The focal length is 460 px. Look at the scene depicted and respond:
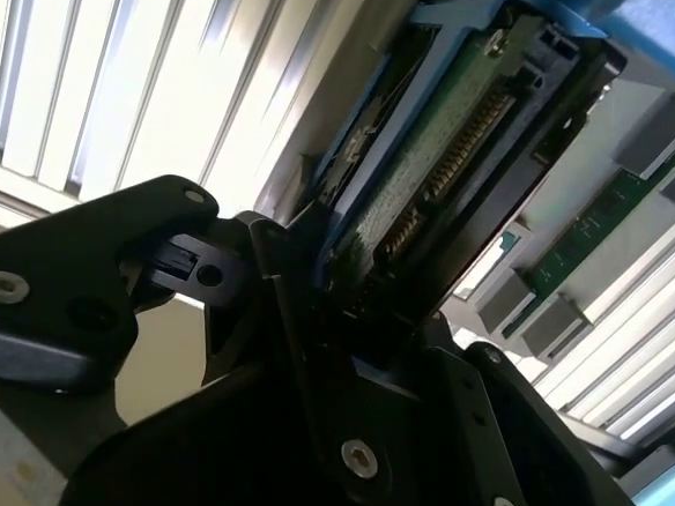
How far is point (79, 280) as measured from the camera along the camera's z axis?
0.075 meters

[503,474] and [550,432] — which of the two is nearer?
[503,474]

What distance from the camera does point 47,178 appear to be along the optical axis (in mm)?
245

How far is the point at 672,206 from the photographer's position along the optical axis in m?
0.250

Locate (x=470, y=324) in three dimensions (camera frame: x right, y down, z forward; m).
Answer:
(0.083, 0.044, 0.287)

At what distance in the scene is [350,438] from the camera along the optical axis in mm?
69

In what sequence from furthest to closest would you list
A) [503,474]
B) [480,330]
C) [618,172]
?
1. [480,330]
2. [618,172]
3. [503,474]

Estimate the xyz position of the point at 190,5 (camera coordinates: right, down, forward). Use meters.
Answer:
(-0.066, -0.111, 0.203)

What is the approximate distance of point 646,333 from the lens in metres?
0.300

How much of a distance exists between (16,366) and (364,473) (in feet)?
0.169

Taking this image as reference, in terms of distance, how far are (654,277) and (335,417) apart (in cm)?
28.1

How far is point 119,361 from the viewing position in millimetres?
68

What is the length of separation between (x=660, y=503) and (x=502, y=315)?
206mm

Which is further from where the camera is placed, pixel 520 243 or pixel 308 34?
pixel 520 243

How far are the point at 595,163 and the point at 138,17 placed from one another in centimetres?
23.3

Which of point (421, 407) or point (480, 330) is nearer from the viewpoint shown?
point (421, 407)

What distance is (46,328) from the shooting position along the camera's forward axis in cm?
6.4

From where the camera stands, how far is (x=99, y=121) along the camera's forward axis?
230mm

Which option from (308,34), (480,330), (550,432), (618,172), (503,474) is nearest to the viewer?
(503,474)

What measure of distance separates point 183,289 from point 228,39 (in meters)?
0.150

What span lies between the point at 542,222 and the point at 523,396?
0.550 feet

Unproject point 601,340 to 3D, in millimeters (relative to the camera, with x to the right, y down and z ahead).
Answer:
(173, 57, 302)

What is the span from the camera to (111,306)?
0.240 ft
